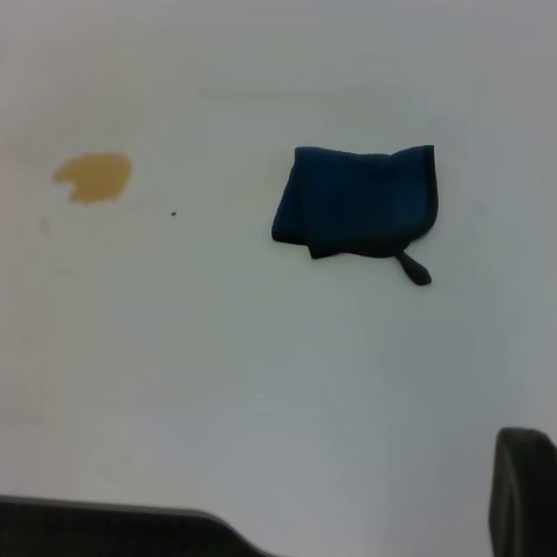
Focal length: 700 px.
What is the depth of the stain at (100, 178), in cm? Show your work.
True size ≈ 7.0 cm
Endpoints: (52, 178), (129, 178)
Size in pixels = 129 - 52 = 77 px
Distance from the camera = focal length × true size / size in pixels = 700 × 7.0 / 77 = 63.6 cm
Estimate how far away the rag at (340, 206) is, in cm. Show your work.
True size ≈ 12.9 cm
Endpoints: (281, 201), (437, 216)
Size in pixels = √((437 - 281)² + (216 - 201)²) = 157 px
Distance from the camera = focal length × true size / size in pixels = 700 × 12.9 / 157 = 57.5 cm
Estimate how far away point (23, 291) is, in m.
0.573
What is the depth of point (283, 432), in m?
0.493
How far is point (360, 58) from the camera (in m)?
0.707
